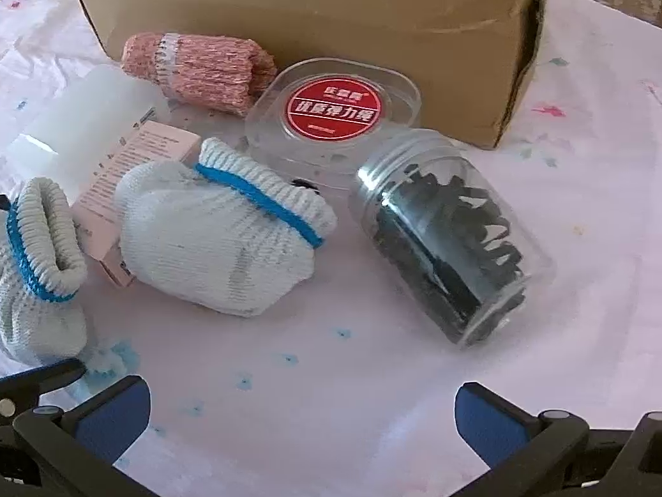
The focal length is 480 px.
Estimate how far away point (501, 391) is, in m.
0.172
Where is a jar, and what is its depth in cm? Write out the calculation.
Pixel: (456, 246)
Edge pixels: (377, 150), (511, 314)
Apparent size = √((511 - 377)² + (314 - 150)²) = 212 px
Actual size ≈ 8.1 cm
Distance = focal length × actual size / apparent size = 480 × 8.1 / 212 = 18.3 cm
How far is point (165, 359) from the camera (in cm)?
19.8
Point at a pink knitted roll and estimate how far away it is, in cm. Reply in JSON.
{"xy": [216, 73], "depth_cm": 21.8}
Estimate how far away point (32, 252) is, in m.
0.170
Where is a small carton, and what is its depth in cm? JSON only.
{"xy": [152, 142], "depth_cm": 22.4}
